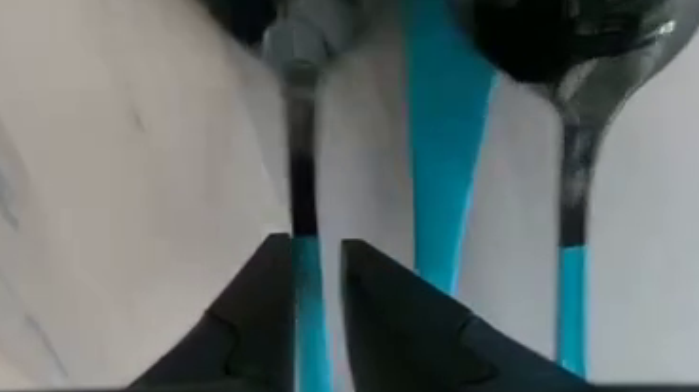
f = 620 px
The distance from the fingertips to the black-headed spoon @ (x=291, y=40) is thirty-nine millimetres.
